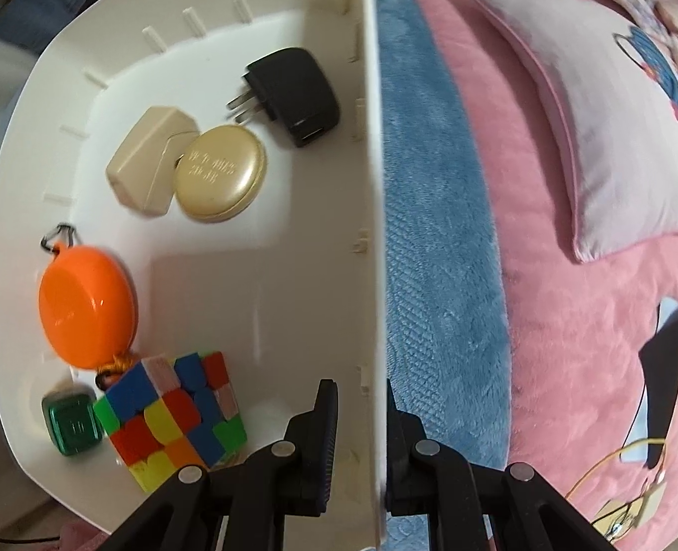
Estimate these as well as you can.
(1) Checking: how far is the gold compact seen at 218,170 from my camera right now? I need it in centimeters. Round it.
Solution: The camera is 14 cm from the gold compact seen at 218,170.
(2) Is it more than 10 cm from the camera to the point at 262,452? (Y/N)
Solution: N
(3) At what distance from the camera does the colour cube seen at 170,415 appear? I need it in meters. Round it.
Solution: Depth: 0.10 m.
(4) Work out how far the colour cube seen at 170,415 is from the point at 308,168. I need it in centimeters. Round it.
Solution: Looks like 13 cm.
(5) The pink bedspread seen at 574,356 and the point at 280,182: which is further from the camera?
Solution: Looks like the pink bedspread seen at 574,356.
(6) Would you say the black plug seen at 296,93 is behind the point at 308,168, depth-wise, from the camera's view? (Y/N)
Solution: N
